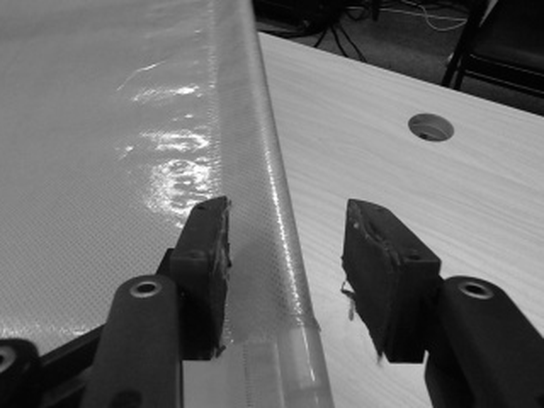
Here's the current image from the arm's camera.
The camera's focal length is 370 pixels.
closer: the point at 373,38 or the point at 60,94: The point at 60,94
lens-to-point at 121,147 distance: 221 millimeters
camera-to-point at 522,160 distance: 396 millimeters
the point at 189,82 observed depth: 254 millimeters
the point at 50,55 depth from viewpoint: 282 millimeters
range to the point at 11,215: 194 millimeters
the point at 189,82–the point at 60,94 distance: 93 millimeters
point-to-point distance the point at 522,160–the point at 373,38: 1643 millimeters
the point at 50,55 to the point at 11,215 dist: 156 millimeters
